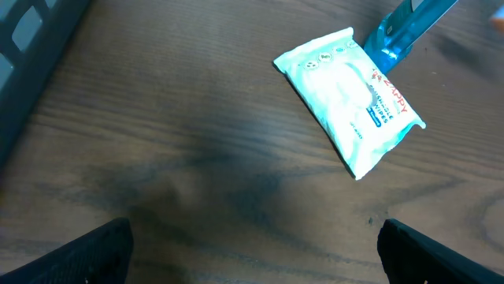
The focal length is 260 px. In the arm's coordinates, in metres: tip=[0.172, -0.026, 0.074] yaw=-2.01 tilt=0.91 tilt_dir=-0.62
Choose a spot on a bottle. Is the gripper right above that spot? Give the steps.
Bottle: pixel (417, 14)
Going straight down, the gripper lands at: (222, 244)
Error right in the image: about 0.145 m
Error up in the image: about 0.180 m
Image right, in the arm's axes = (cos(yaw), sin(yaw)) = (cos(-2.01), sin(-2.01)) = (-0.425, -0.905)
Image up, in the arm's axes = (-sin(yaw), cos(yaw)) = (0.905, -0.425)
Move = error right * image right + error up * image up = 0.145 * (-0.425, -0.905) + 0.180 * (0.905, -0.425) = (0.101, -0.208) m
Target = tip + move = (0.172, -0.026) + (0.101, -0.208) = (0.273, -0.234) m
Distance to move = sqrt(0.101^2 + (-0.208)^2) = 0.231 m
Lined up (within 0.02 m)? 0.231 >= 0.02, so no
